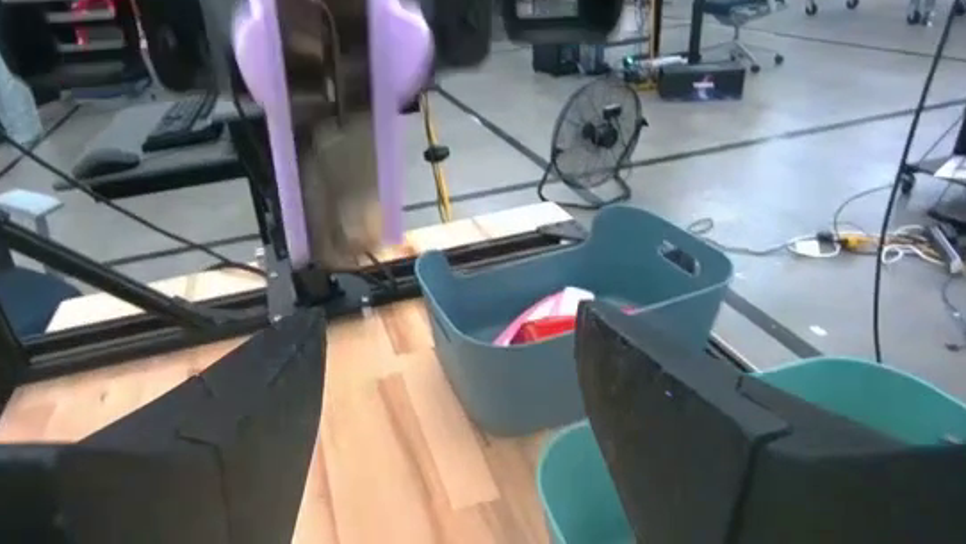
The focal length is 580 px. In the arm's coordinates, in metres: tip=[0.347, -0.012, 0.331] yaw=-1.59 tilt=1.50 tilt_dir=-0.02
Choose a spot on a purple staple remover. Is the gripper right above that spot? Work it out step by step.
Purple staple remover: pixel (400, 45)
Spot straight below the gripper: below the image
Error right in the image ≈ -0.006 m
Error up in the image ≈ 0.005 m
Image right, in the arm's axes = (cos(yaw), sin(yaw)) = (cos(-1.59), sin(-1.59)) = (-0.019, -1.000)
Image up, in the arm's axes = (-sin(yaw), cos(yaw)) = (1.000, -0.019)
Move = error right * image right + error up * image up = -0.006 * (-0.019, -1.000) + 0.005 * (1.000, -0.019) = (0.005, 0.006) m
Target = tip + move = (0.347, -0.012) + (0.005, 0.006) = (0.352, -0.006) m
Length of the move = sqrt(0.005^2 + 0.006^2) = 0.008 m
Lined up (within 0.02 m)? 0.008 < 0.02, so yes
